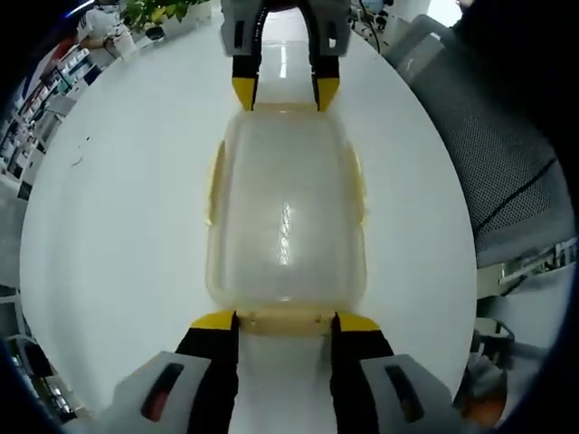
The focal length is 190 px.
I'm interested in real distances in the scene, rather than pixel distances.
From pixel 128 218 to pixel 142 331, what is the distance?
109 mm

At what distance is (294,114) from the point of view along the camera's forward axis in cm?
17.0

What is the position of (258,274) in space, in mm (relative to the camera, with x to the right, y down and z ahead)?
(-20, 35, 128)

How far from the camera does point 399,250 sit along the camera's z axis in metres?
0.136

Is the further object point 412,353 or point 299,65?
point 299,65

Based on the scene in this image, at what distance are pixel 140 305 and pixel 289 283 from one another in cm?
13.4

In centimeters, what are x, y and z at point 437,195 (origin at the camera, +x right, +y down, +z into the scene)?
(15.4, -2.9, 15.1)

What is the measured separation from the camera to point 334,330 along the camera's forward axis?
88 millimetres

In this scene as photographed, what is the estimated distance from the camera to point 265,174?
0.492 feet

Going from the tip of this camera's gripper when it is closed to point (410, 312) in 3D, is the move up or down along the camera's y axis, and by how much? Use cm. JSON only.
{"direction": "down", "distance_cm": 2.3}

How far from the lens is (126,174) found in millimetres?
157

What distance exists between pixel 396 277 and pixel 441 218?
3.27 inches

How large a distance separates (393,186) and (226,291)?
0.162 meters

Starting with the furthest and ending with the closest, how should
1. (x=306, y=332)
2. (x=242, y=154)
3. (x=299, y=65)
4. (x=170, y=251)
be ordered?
1. (x=299, y=65)
2. (x=242, y=154)
3. (x=170, y=251)
4. (x=306, y=332)

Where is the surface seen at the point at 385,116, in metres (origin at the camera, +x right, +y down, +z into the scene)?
(0.116, -0.127, 0.178)

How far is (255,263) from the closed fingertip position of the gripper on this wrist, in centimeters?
3.0

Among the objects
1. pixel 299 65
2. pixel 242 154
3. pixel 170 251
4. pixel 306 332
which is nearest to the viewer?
pixel 306 332

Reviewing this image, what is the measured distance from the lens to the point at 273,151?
6.16 inches

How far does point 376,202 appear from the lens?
146 mm

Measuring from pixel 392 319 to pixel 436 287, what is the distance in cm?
5.5

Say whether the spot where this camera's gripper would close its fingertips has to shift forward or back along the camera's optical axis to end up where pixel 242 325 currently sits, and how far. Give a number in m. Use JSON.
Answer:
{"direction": "back", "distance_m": 0.019}

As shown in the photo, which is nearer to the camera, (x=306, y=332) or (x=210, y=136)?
(x=306, y=332)

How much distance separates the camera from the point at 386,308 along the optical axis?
0.123 metres

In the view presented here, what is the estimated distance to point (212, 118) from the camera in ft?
0.568

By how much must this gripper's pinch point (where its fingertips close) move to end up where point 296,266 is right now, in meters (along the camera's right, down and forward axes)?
(0.009, -0.021, 0.006)

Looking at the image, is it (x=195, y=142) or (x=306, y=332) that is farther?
(x=195, y=142)

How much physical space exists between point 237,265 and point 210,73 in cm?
27.9
